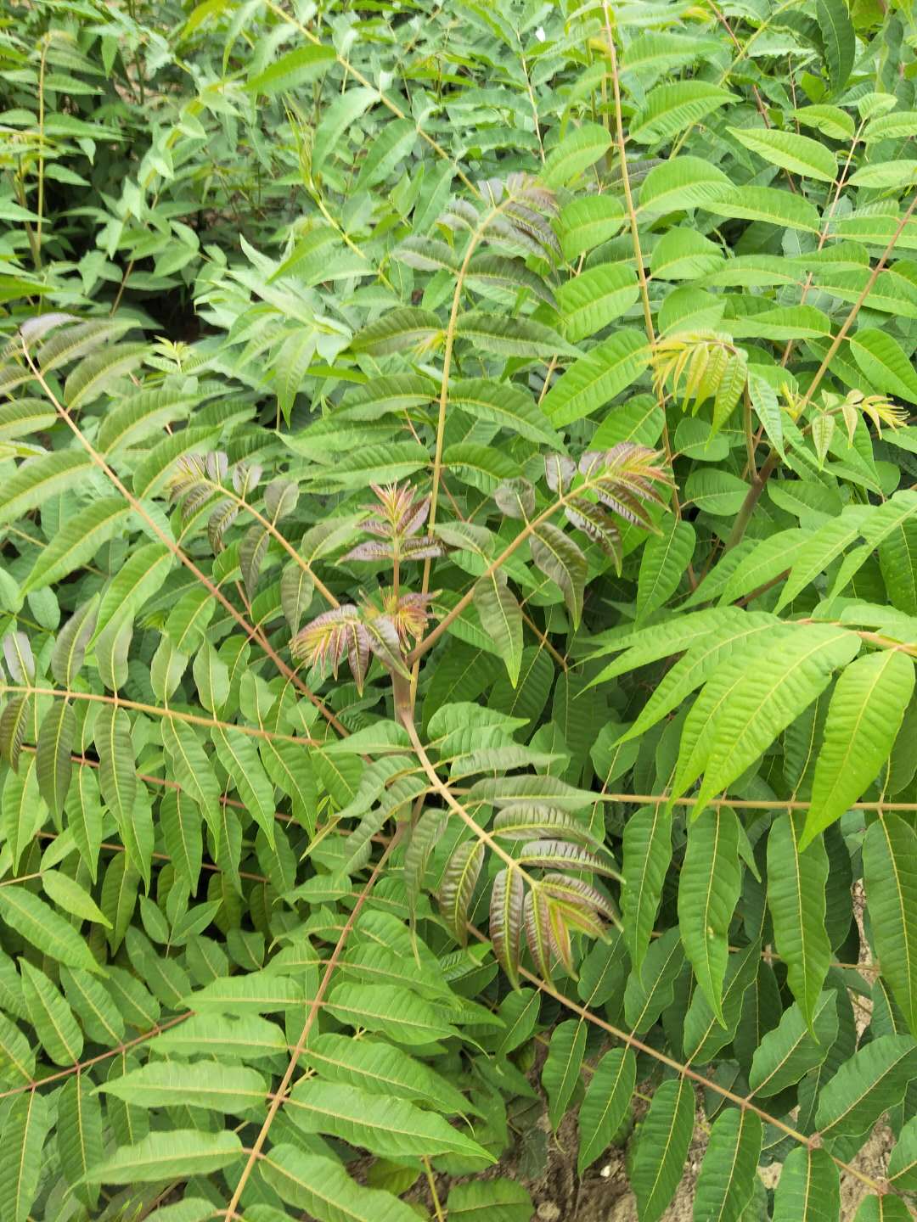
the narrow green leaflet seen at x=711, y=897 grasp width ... 0.03 metres.
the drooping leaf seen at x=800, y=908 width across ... 0.03 metres.
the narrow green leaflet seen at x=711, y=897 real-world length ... 0.12 metres.
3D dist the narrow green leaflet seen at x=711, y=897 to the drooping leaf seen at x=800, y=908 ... 0.05 metres.
